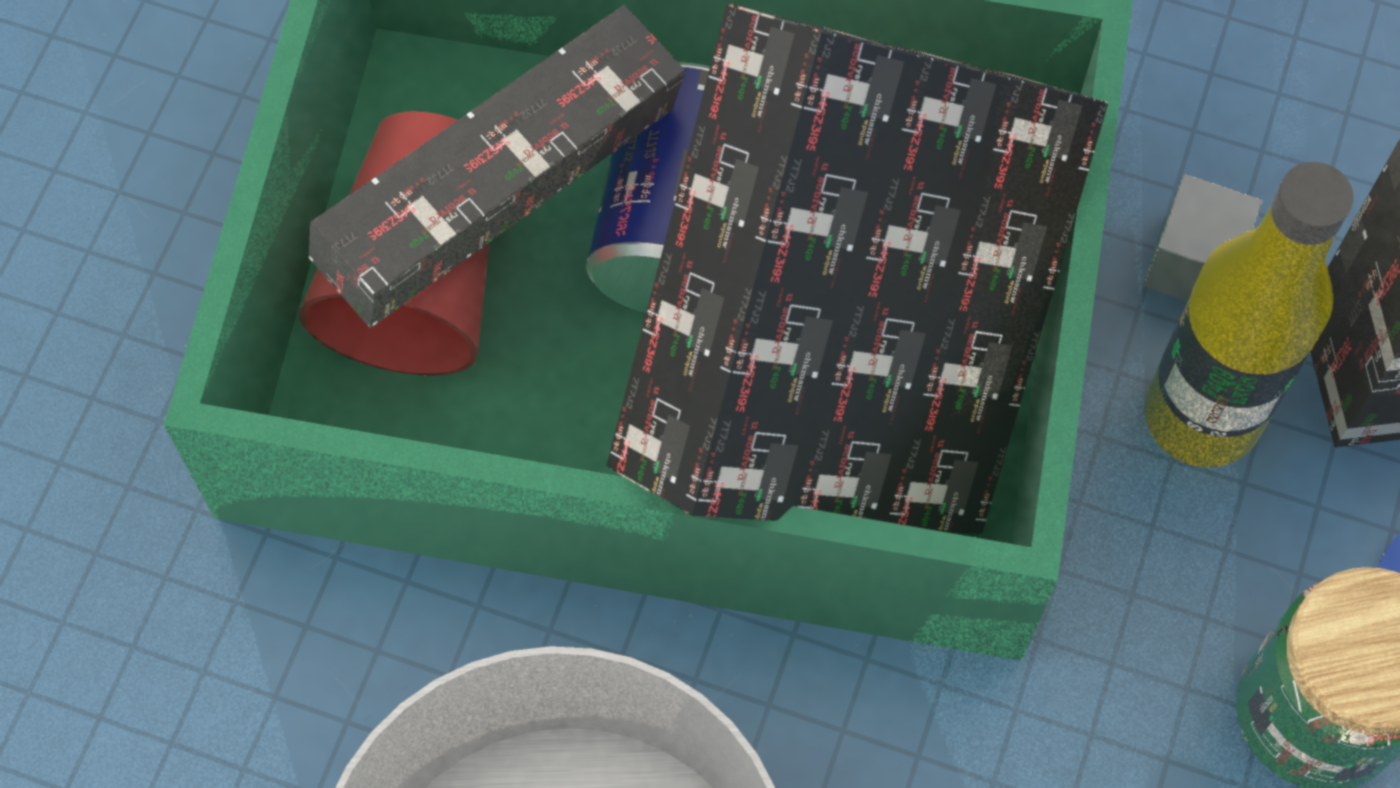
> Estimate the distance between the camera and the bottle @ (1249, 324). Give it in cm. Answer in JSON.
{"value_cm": 102.3}
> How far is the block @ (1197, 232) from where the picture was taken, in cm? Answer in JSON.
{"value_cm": 116.1}
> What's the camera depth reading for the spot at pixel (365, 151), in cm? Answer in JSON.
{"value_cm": 122.5}
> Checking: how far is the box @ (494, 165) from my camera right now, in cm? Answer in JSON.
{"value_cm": 107.8}
